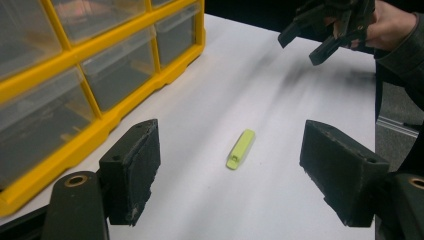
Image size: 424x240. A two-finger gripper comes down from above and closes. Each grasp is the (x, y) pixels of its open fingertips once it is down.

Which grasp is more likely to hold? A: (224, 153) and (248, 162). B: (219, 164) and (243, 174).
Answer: A

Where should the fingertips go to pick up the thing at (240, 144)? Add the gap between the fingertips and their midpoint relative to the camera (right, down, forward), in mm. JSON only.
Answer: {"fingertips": [[227, 143], [253, 155]], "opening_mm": 37, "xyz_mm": [37, 38, 285]}

